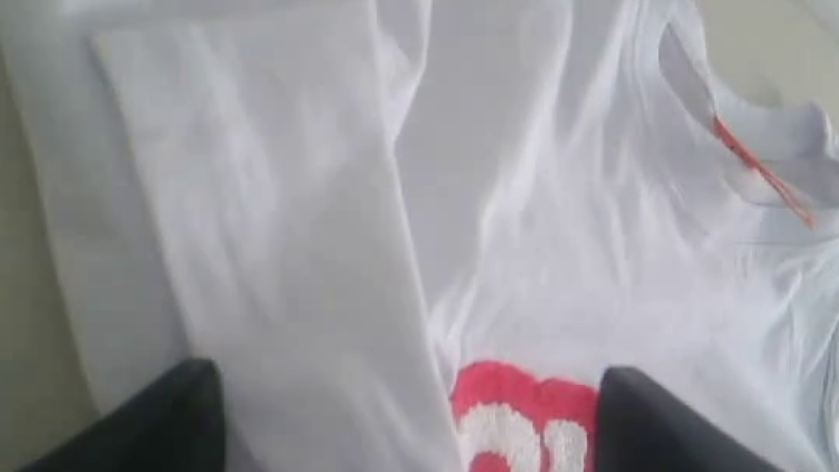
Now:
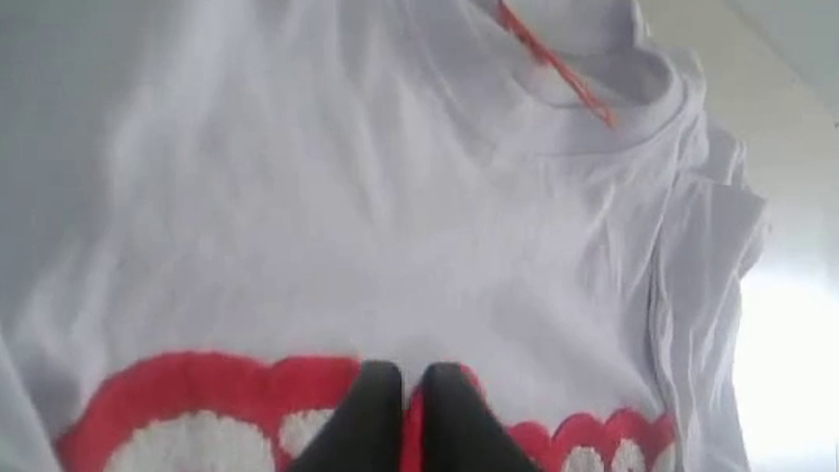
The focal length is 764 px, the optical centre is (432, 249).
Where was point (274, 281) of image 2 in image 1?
[552, 320]
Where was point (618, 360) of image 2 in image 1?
[795, 431]
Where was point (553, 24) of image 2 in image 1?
[754, 135]
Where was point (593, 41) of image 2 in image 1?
[787, 149]
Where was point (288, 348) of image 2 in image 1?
[554, 371]
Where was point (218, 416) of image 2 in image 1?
[512, 410]
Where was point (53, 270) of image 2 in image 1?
[445, 295]
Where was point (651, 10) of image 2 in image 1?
[838, 122]
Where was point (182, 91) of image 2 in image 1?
[516, 185]
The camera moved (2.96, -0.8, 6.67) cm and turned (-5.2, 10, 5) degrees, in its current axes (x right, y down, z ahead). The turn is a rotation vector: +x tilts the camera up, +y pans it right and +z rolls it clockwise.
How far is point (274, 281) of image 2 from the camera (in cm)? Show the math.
Match in image 1: (552, 320)
Lens distortion: small
Without the rotation = (552, 320) rotated by (5.2, -10, -5) degrees = (420, 245)
Disparity in x = 420 - 274 = 146 px
Pixels from centre = 420 - 432 = -12 px
Depth = (focal length * move right - pixels from centre * move ahead) / disparity = (764 * 2.96 - (-12) * 6.67) / 146 = (2261.44 - (-80.04)) / 146 = 2341.48 / 146 = 16.0 cm
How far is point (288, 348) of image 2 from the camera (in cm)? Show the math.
Match in image 1: (554, 371)
Lens distortion: small
Without the rotation = (554, 371) rotated by (5.2, -10, -5) degrees = (426, 294)
Disparity in x = 426 - 288 = 138 px
Pixels from centre = 426 - 432 = -6 px
Depth = (focal length * move right - pixels from centre * move ahead) / disparity = (764 * 2.96 - (-6) * 6.67) / 138 = (2261.44 - (-40.02)) / 138 = 2301.46 / 138 = 16.7 cm
